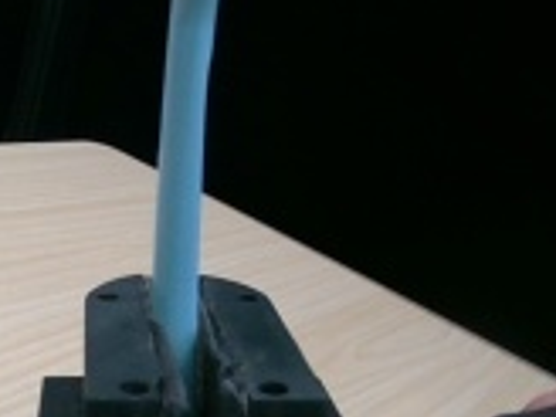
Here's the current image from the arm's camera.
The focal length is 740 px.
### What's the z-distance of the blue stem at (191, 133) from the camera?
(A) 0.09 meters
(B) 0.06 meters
A

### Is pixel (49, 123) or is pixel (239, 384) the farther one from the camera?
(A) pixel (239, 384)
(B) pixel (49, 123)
B

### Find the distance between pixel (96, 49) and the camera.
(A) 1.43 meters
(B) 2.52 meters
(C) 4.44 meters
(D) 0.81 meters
A

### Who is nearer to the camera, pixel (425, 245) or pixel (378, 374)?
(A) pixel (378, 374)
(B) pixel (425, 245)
A

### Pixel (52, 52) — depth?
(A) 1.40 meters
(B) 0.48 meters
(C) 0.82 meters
A

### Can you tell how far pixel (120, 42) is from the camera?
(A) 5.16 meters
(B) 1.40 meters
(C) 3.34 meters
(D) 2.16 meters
B

